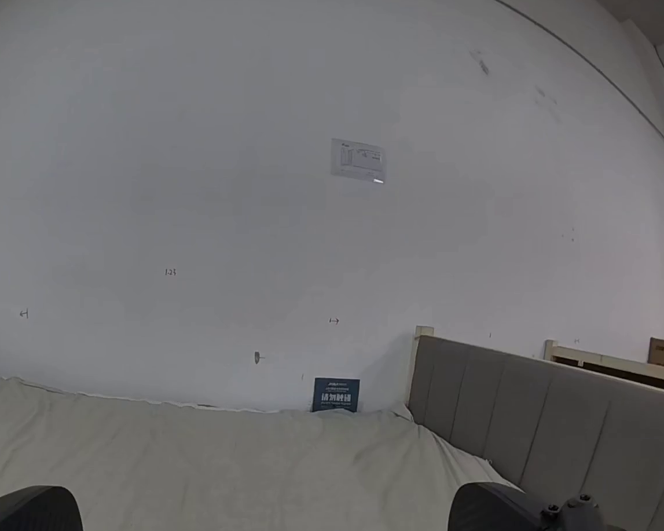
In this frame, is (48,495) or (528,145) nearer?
(48,495)

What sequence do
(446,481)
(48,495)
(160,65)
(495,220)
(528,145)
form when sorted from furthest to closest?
1. (528,145)
2. (495,220)
3. (160,65)
4. (446,481)
5. (48,495)

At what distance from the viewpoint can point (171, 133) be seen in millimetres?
1125

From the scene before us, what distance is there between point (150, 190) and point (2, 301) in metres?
0.81

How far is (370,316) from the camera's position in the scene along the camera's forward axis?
4.084 feet

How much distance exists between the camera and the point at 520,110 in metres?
1.62

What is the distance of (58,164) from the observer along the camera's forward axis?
3.260 ft

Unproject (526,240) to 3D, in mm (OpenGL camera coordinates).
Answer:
(976, 163, -1496)

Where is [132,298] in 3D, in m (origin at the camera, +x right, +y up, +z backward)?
(-0.713, -0.098, -1.028)

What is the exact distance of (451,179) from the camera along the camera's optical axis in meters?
1.41

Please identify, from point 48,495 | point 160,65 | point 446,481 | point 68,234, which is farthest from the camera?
point 160,65

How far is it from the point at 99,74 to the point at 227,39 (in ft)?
1.91

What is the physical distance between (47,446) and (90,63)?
155.4cm

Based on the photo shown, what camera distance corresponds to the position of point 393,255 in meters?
1.30

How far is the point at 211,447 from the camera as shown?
66.6 cm

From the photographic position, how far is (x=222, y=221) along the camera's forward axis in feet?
3.75

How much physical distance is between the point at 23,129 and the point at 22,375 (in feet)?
3.63

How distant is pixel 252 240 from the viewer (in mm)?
1164

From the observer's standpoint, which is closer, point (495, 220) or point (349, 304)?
point (349, 304)

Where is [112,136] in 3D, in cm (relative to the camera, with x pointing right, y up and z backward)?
(-83.4, 56.0, -106.2)

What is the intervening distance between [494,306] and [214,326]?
120.5cm

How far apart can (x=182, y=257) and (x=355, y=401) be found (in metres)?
0.84

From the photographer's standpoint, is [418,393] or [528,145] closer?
[418,393]
